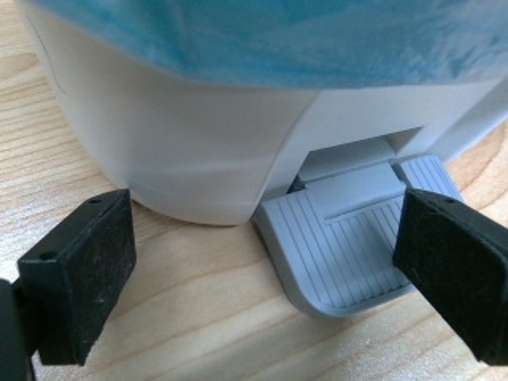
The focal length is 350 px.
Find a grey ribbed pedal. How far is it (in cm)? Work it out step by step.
Location: (332, 248)
Endpoints: (344, 173), (392, 297)
Size in the image = sqrt((392 - 344)^2 + (297 - 173)^2) = 133 px
Physical size: about 3.8 cm
Distance = focal length * physical size / size in the image = 350 * 3.8 / 133 = 10.0 cm
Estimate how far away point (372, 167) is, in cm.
10.4
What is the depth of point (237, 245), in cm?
11.2
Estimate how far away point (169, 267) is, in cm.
10.5
